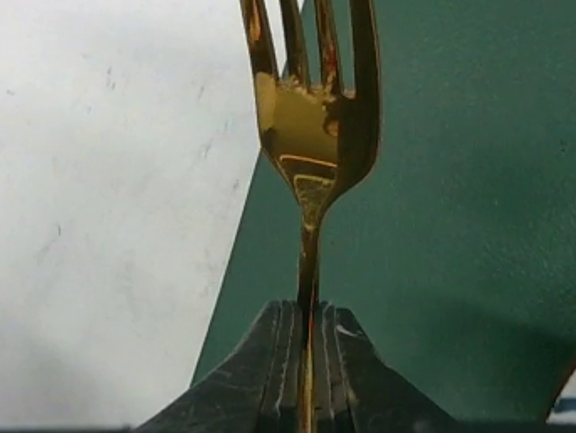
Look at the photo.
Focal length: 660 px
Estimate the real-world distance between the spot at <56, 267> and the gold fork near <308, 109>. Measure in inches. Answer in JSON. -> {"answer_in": 8.0}
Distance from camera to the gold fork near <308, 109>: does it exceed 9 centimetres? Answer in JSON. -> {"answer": true}
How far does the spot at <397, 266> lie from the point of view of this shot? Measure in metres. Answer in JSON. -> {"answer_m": 0.198}
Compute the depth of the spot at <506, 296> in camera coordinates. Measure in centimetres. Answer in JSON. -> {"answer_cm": 17.9}
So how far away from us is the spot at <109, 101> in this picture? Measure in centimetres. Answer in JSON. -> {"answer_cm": 27.6}
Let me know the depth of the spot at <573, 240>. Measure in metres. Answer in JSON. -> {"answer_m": 0.170}
